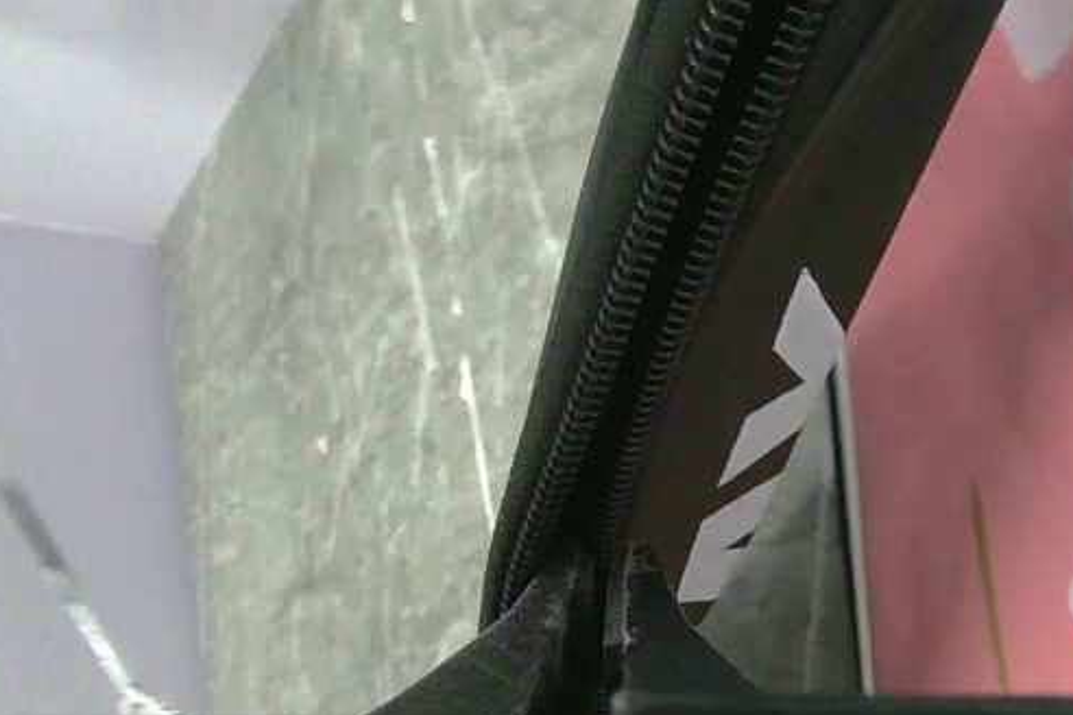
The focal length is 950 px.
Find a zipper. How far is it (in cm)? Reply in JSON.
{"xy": [738, 123], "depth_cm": 10.2}
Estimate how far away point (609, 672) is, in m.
0.09
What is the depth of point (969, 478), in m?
0.22
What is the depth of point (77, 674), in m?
0.76
